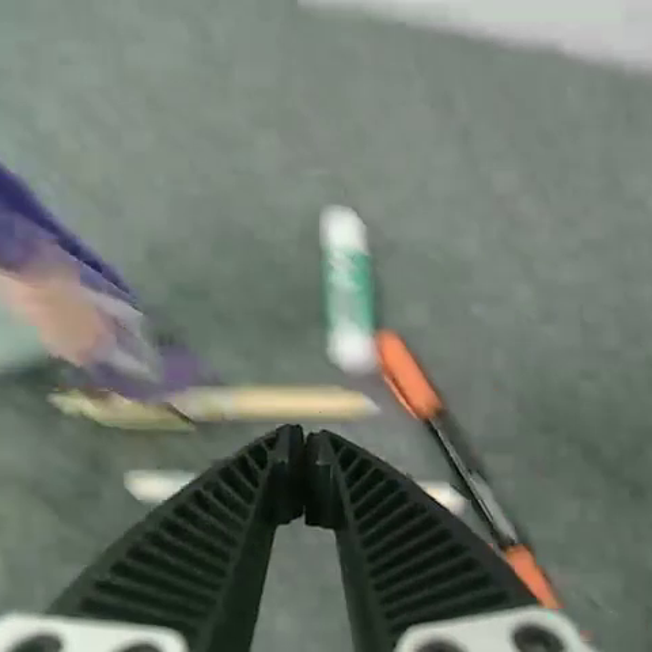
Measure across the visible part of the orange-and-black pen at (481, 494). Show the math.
Actual span ≈ 14.1 cm
Endpoints: (377, 335), (556, 608)
Span in pixels = √((556 − 377)² + (608 − 335)²) = 326 px
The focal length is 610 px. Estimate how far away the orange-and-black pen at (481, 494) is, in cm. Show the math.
Depth = focal length × actual span ÷ span in pixels = 610 × 14.1 ÷ 326 = 26.4 cm
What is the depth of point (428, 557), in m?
0.088
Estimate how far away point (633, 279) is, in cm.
32.4
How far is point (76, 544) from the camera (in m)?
0.264
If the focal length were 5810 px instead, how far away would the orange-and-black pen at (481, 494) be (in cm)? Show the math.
Depth = focal length × actual span ÷ span in pixels = 5810 × 14.1 ÷ 326 = 251.3 cm
